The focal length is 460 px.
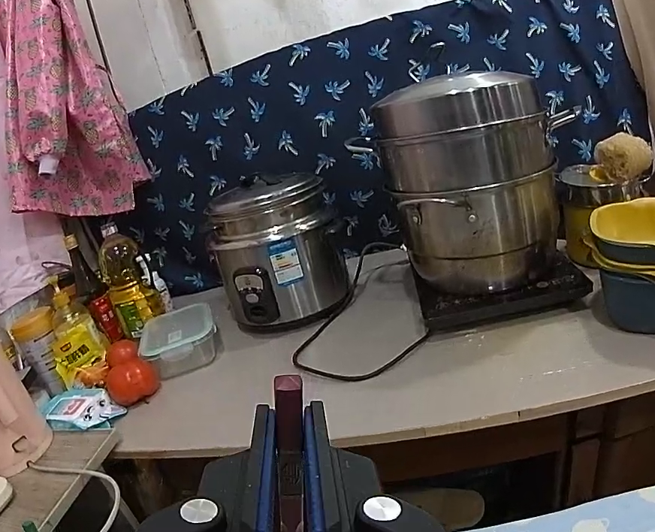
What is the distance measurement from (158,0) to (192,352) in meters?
0.914

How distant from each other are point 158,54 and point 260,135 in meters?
0.394

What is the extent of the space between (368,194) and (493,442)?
24.34 inches

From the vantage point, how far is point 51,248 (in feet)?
3.227

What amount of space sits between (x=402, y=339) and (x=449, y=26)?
2.166 ft

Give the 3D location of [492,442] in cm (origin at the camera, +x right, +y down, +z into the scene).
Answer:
(25.4, 26.0, 63.7)

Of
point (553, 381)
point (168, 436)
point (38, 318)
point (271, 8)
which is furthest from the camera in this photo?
point (271, 8)

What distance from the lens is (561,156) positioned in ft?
2.871

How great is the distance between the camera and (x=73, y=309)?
81.5cm

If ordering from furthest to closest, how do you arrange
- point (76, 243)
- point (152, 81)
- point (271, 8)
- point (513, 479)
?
point (152, 81), point (271, 8), point (76, 243), point (513, 479)

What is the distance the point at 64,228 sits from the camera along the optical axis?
3.360 feet

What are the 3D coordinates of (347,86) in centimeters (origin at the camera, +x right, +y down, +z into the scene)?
(4.7, -38.6, 95.1)

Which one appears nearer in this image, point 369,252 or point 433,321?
point 433,321

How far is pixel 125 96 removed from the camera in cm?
111.8

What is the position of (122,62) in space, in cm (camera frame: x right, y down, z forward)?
(-54.0, -56.3, 108.8)

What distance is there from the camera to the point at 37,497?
18.78 inches

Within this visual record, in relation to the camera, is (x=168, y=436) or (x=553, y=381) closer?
(x=553, y=381)

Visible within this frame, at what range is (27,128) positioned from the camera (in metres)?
0.829

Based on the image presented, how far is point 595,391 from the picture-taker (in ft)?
1.578

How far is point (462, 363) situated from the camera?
62.0 centimetres

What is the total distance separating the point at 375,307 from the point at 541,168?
399 millimetres

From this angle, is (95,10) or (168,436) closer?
(168,436)

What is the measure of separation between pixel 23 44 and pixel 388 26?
2.711ft
